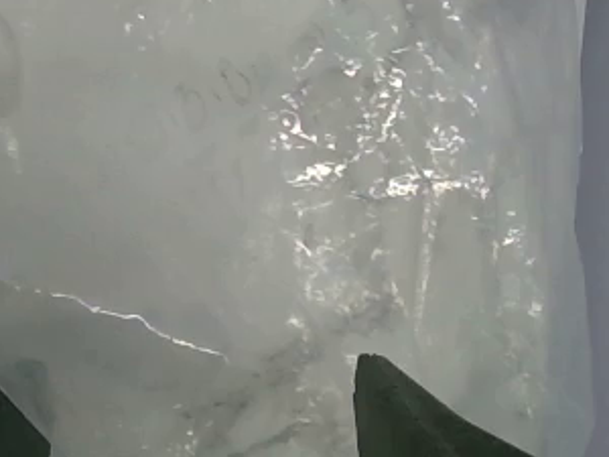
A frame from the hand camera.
<question>The point at (455, 447): less than 200 mm from camera? Answer yes or no.</question>
<answer>yes</answer>
<question>Distance, the point at (510, 15) to the point at (587, 153)? Roughly is fine.</question>
<answer>about 131 mm</answer>
<question>how far is it the point at (455, 447) to the point at (575, 352)
Roughly is fine.</question>
<answer>about 355 mm</answer>
<question>Quick one: depth of the point at (275, 57)? Roughly is fine.</question>
<answer>about 205 mm</answer>
<question>Is the point at (575, 352) farther from the camera than the point at (510, 15)? Answer yes or no.</question>
<answer>yes</answer>
<question>Tell me the distance between the camera and the point at (242, 368). Roughly is fine.</question>
<answer>about 203 mm</answer>
<question>If you stretched a string from the point at (575, 86) straight to the point at (242, 368), how long would it be? Roughly is fine.</question>
<answer>about 272 mm</answer>
<question>What depth would a depth sensor at the camera report for the point at (587, 153)? Roughly is fine.</question>
<answer>about 434 mm</answer>
